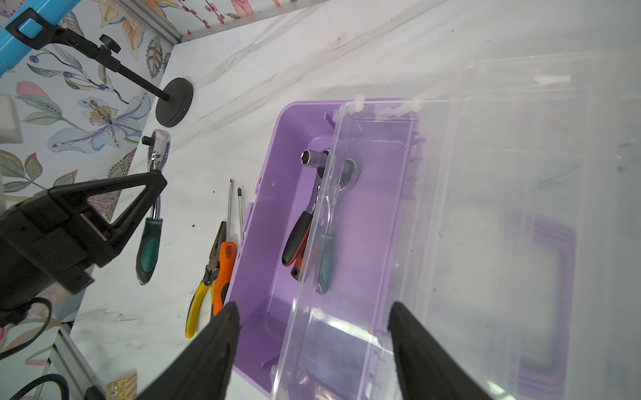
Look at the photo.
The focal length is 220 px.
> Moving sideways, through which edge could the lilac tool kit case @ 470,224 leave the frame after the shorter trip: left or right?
Right
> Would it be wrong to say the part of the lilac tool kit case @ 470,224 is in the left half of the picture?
Yes
